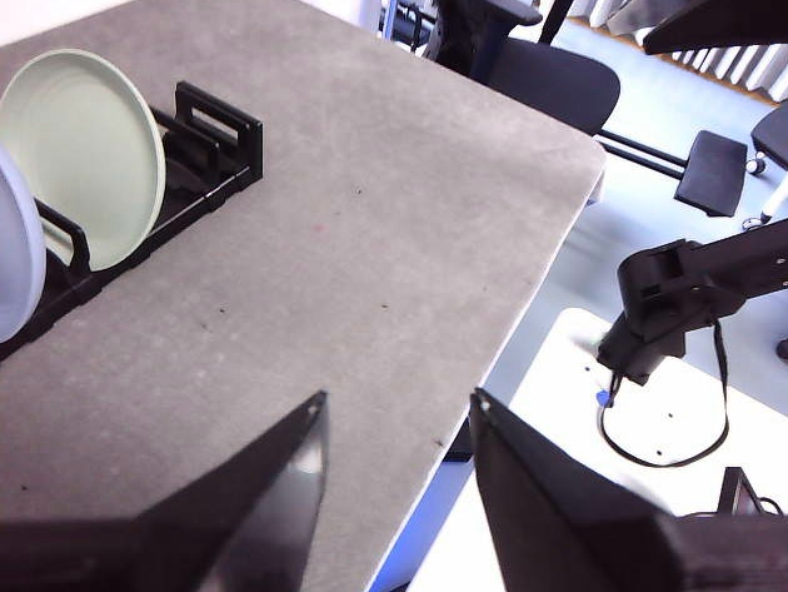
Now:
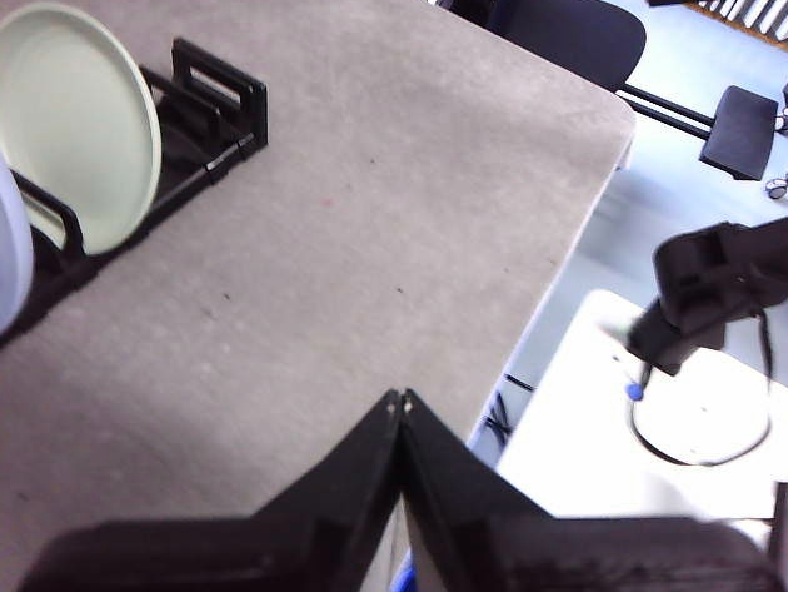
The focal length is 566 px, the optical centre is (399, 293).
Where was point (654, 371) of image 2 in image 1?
[624, 380]
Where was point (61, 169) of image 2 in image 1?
[72, 194]
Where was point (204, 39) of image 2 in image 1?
[205, 83]
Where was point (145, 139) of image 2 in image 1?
[151, 167]
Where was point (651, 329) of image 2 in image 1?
[618, 340]
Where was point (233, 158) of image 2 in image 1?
[229, 188]
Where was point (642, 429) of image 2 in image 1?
[611, 433]
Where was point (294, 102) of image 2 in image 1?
[287, 139]
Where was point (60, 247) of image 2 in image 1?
[68, 264]
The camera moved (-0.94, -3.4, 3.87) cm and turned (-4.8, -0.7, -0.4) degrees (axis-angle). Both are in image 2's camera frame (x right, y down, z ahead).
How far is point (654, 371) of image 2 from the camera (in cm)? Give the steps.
Same point in image 1: (624, 380)
Lens distortion: small
With the camera's turn undone = (624, 380) rotated by (4.8, 0.7, 0.4) degrees = (629, 334)
Shift in y = 334 - 371 = -37 px
Pixels from centre = 334 - 293 = 41 px
Depth = (focal length × move down - pixels from centre × move ahead) / shift = (566 × (-3.4) - 41 × 3.87) / (-37) = (-1924.4 - 158.67) / (-37) = -2083.07 / (-37) = 56.3 cm
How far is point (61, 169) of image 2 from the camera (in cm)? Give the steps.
Same point in image 1: (72, 194)
Lens distortion: small
With the camera's turn undone = (72, 194) rotated by (4.8, 0.7, 0.4) degrees = (76, 143)
Shift in y = 143 - 169 = -26 px
Pixels from centre = 143 - 293 = -150 px
Depth = (focal length × move down - pixels from centre × move ahead) / shift = (566 × (-3.4) - (-150) × 3.87) / (-26) = (-1924.4 - (-580.5)) / (-26) = -1343.9 / (-26) = 51.7 cm
